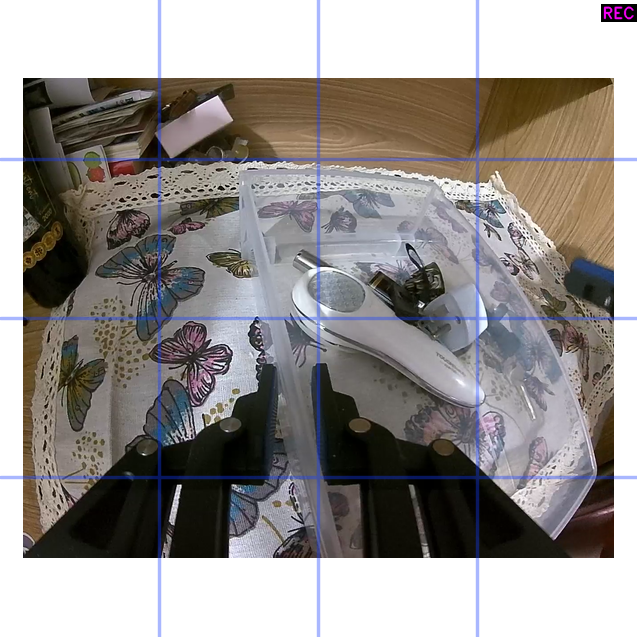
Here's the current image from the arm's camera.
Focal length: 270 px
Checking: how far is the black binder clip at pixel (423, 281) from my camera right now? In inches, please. 7.5
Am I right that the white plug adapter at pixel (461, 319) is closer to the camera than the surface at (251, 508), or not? No.
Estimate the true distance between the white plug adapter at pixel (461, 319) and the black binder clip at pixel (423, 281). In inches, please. 1.9
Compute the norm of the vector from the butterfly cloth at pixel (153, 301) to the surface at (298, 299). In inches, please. 4.1
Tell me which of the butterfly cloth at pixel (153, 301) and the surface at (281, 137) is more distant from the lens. surface at (281, 137)
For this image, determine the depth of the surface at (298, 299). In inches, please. 6.1
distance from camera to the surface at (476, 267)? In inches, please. 6.9
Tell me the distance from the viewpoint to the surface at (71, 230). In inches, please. 6.2
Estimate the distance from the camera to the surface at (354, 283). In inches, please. 6.4
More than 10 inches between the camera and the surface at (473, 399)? No.
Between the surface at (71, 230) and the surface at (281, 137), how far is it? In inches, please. 10.6
